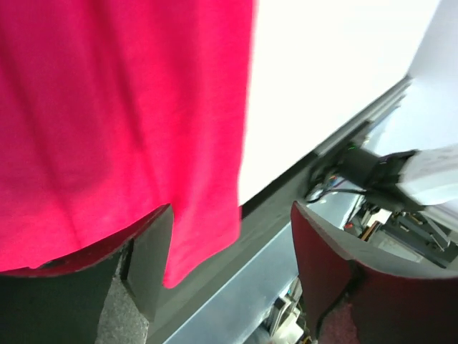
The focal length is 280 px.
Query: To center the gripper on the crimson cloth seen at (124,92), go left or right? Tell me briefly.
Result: Left!
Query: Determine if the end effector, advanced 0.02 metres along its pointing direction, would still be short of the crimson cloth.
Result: Yes.
